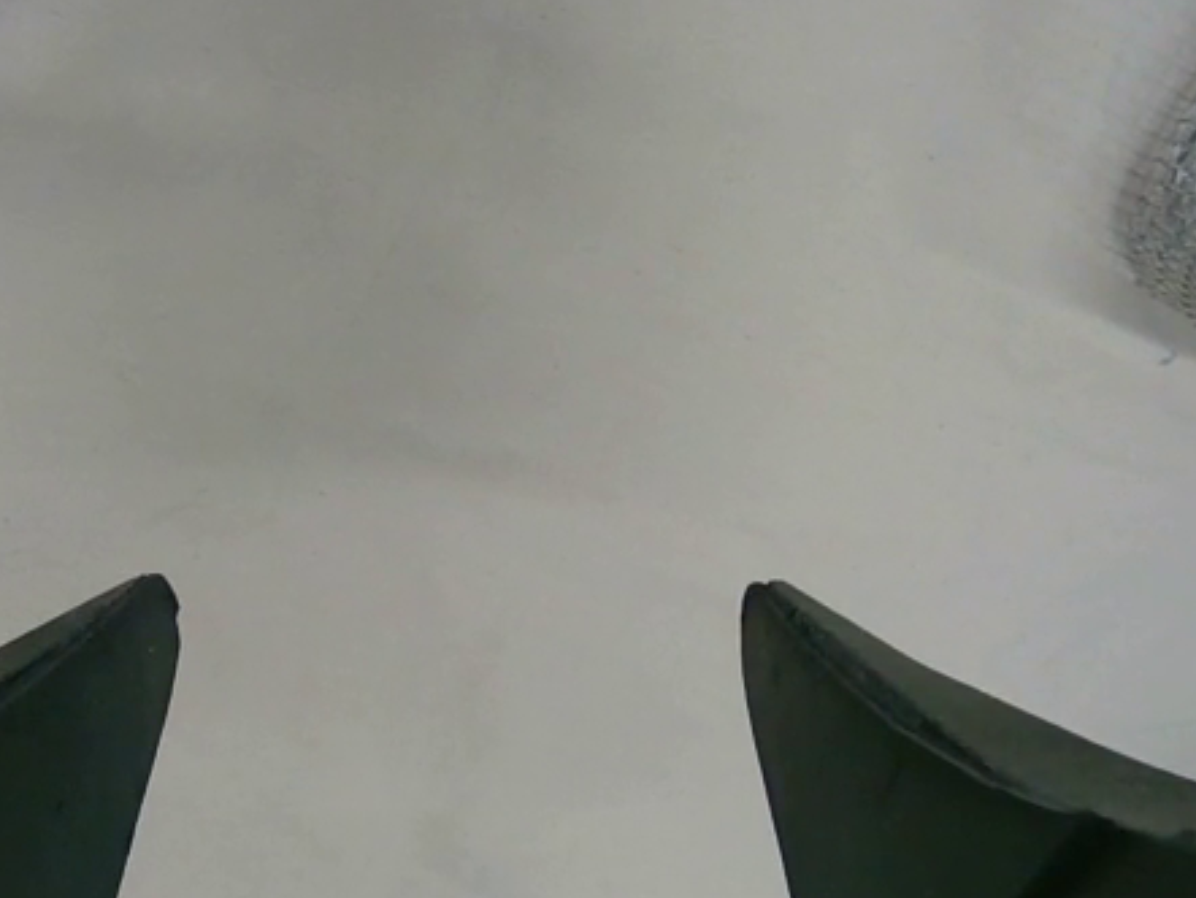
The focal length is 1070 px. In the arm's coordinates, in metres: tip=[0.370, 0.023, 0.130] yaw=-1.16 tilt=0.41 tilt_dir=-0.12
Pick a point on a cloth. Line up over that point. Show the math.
Cloth: at (450, 225)
Going straight down, the gripper lands at: (377, 309)
Error right in the picture ≈ 0.018 m
Error up in the picture ≈ 0.018 m
Picture right, in the arm's axes = (cos(yaw), sin(yaw)) = (cos(-1.16), sin(-1.16)) = (0.399, -0.917)
Picture up, in the arm's axes = (-sin(yaw), cos(yaw)) = (0.917, 0.399)
Move = error right × picture right + error up × picture up = 0.018 × (0.399, -0.917) + 0.018 × (0.917, 0.399) = (0.024, -0.009) m
Goal = tip + move = (0.370, 0.023) + (0.024, -0.009) = (0.394, 0.014) m
Length of the move = √(0.024² + (-0.009)²) = 0.026 m
Already lined up (within 0.02 m)? 0.026 ≥ 0.02, so no
